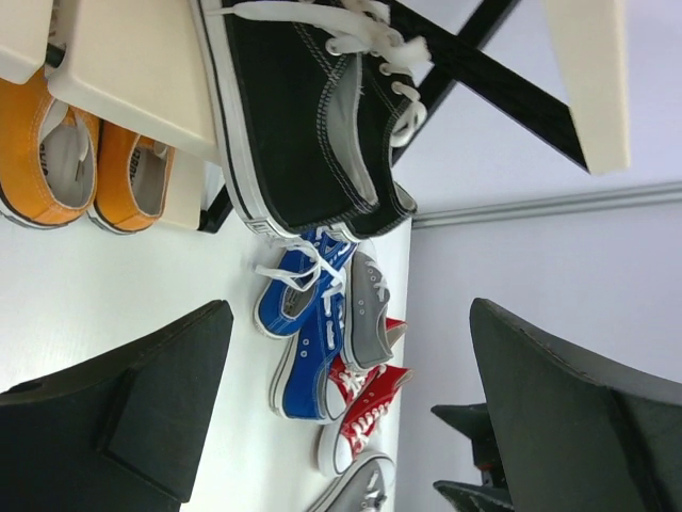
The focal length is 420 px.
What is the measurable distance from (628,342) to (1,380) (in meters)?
0.909

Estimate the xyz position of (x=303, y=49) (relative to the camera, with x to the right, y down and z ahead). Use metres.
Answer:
(-0.025, -0.117, 0.235)

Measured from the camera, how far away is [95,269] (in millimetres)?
404

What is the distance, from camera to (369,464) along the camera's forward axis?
729mm

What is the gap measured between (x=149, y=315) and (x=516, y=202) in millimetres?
776

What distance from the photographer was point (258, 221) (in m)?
0.242

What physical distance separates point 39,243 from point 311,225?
0.920ft

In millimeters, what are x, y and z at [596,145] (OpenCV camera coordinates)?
(131, -58, 216)

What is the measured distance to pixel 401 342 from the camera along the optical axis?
0.930 m

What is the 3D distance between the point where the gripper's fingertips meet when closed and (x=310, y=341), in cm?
46.4

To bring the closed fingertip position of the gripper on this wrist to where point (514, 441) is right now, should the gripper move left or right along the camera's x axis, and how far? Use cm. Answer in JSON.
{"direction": "right", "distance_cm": 4.3}

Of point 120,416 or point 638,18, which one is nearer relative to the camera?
point 120,416

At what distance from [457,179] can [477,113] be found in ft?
0.741

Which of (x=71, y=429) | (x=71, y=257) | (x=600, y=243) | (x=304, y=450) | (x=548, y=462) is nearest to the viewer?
(x=71, y=429)

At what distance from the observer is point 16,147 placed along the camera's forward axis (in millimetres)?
296

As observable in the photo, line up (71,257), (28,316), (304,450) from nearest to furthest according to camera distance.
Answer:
(28,316), (71,257), (304,450)

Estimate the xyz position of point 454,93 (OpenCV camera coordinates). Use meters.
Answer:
(0.152, -0.230, 0.585)

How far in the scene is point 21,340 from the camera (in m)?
0.351

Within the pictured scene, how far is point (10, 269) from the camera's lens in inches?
13.67

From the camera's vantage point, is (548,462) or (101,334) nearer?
(548,462)

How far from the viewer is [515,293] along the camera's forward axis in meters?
0.890

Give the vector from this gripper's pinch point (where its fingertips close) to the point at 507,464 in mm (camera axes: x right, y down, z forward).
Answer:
(44, 38, -36)

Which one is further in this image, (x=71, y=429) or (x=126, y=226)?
(x=126, y=226)

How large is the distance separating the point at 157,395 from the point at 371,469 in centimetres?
72.3

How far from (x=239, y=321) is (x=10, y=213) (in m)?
0.290

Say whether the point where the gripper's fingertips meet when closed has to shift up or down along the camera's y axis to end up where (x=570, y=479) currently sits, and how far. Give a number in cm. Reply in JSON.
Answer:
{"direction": "down", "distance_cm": 2.5}

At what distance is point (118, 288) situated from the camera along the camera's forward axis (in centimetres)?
42.1
